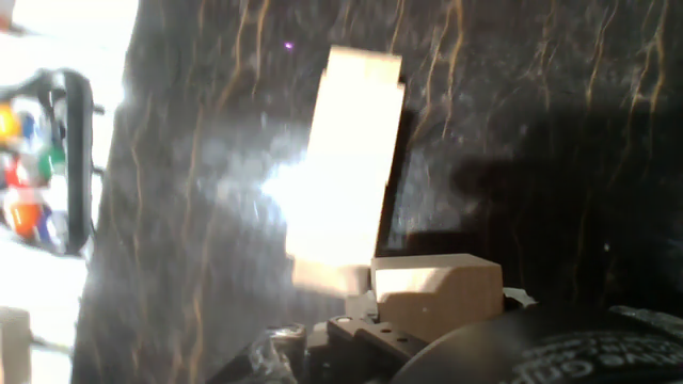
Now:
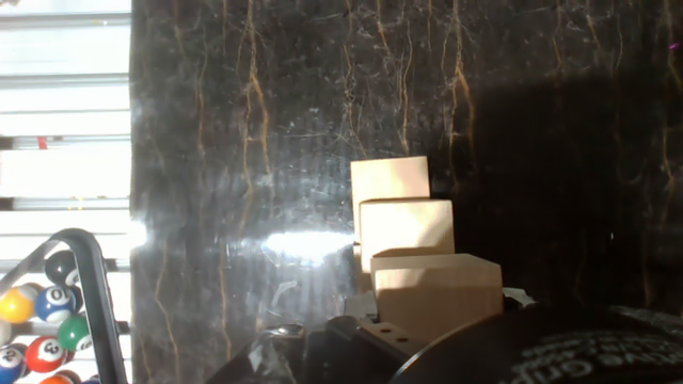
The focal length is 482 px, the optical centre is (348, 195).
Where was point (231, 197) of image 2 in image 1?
[219, 70]
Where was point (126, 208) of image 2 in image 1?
[122, 61]
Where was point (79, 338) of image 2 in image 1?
[57, 167]
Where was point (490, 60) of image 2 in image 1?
out of view
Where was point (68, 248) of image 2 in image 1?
[63, 84]
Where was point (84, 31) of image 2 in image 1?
out of view
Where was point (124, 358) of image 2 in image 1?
[95, 197]
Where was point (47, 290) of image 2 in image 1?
[37, 118]
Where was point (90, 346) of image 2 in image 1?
[66, 178]
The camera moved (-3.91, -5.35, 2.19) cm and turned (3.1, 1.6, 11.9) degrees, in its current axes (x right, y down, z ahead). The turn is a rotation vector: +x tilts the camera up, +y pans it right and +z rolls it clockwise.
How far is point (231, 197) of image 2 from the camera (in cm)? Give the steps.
In image 1: (219, 70)
Lens distortion: small
Corrected for the turn = (219, 70) rotated by (-3.1, -1.6, -11.9) degrees = (186, 127)
Shift in y = 127 - 197 = -70 px
Pixels from centre = 127 - 195 = -68 px
Depth = (focal length * move down - pixels from centre * move ahead) / shift = (482 * (-5.35) - (-68) * 2.19) / (-70) = (-2578.7 - (-148.92)) / (-70) = -2429.78 / (-70) = 34.7 cm
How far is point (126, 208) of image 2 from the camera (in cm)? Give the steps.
In image 1: (122, 61)
Lens distortion: small
Corrected for the turn = (122, 61) rotated by (-3.1, -1.6, -11.9) degrees = (88, 138)
Shift in y = 138 - 208 = -70 px
Pixels from centre = 138 - 195 = -57 px
Depth = (focal length * move down - pixels from centre * move ahead) / shift = (482 * (-5.35) - (-57) * 2.19) / (-70) = (-2578.7 - (-124.83)) / (-70) = -2453.87 / (-70) = 35.1 cm
